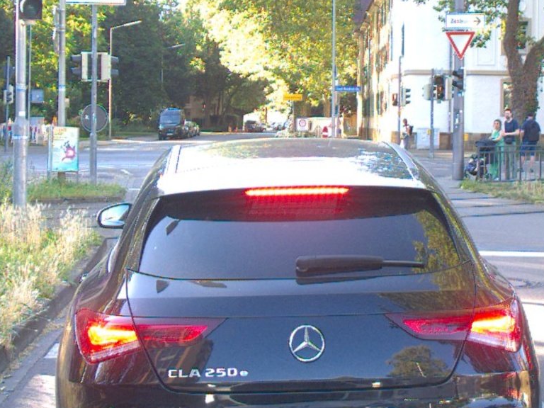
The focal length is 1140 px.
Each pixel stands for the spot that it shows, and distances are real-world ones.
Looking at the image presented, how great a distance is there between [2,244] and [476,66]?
4960 cm

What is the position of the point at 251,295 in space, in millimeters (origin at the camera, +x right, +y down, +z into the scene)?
(-64, 275, 3658)

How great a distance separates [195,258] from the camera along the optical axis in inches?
151

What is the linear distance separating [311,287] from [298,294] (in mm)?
104

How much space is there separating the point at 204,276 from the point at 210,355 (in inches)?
11.3

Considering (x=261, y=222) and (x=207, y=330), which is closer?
(x=207, y=330)

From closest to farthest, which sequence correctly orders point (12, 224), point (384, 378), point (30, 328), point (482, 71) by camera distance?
point (384, 378) → point (30, 328) → point (12, 224) → point (482, 71)

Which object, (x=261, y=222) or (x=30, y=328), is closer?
(x=261, y=222)

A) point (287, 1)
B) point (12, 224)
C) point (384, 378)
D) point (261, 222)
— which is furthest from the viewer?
point (287, 1)

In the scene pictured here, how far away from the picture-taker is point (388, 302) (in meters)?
3.67

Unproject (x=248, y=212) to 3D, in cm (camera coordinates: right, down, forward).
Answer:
(-8, 3, 399)

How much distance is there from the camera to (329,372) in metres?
3.60

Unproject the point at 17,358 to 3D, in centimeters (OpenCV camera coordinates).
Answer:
(-167, 96, 760)

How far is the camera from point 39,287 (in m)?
9.45

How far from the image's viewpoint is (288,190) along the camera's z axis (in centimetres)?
410

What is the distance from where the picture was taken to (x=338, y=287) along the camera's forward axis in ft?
12.3

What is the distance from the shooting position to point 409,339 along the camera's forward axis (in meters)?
3.62

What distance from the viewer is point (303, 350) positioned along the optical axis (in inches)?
140

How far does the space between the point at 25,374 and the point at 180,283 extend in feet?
12.3

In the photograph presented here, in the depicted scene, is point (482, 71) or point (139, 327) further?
point (482, 71)

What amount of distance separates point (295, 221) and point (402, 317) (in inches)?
21.6

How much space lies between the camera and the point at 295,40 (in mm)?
65769

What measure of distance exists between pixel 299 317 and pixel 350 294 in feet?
0.70
